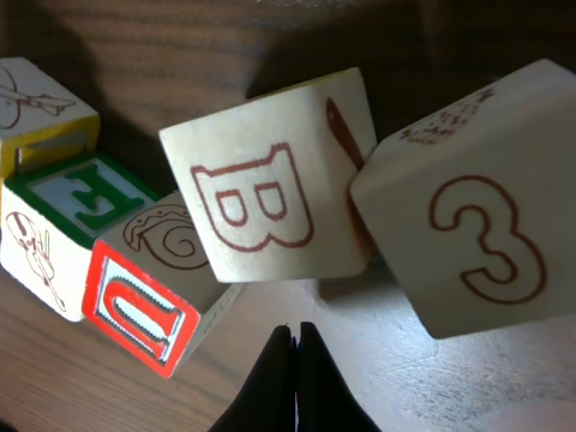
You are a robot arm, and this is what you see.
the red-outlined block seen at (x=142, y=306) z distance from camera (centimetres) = 9
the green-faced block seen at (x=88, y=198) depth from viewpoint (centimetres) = 10
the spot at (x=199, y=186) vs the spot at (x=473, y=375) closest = spot at (x=199, y=186)
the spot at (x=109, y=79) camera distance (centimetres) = 10
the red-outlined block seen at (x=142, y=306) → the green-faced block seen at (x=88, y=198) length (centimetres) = 3
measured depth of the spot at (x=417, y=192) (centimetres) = 5
